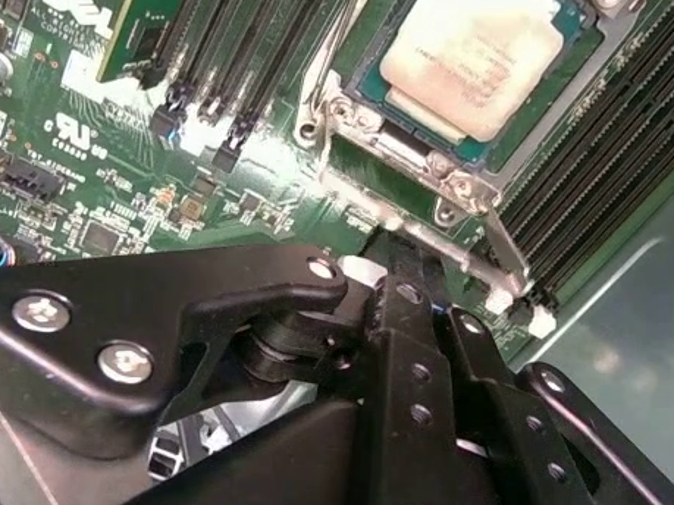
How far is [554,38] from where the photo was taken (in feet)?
0.55

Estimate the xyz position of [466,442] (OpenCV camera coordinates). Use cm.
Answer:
(2.1, 3.1, 9.2)

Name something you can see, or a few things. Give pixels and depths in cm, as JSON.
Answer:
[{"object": "cpu cover", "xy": [403, 144], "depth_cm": 18.8}]

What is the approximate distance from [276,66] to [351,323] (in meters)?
0.10

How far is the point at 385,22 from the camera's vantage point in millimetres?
172

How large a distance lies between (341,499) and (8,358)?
4.1 centimetres

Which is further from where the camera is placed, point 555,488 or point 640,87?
point 640,87

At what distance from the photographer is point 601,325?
0.670 ft

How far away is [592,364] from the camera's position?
0.20 m

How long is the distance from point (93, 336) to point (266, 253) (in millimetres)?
47

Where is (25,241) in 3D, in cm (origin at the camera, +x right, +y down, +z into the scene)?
(-11.2, -0.4, 21.4)

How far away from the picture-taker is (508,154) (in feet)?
0.63

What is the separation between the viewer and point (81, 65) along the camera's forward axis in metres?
0.18

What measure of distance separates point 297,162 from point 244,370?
0.10 m

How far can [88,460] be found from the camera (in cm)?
6.6

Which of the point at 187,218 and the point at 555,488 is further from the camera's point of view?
the point at 187,218

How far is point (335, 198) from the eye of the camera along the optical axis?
203 mm

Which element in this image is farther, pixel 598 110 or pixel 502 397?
pixel 598 110
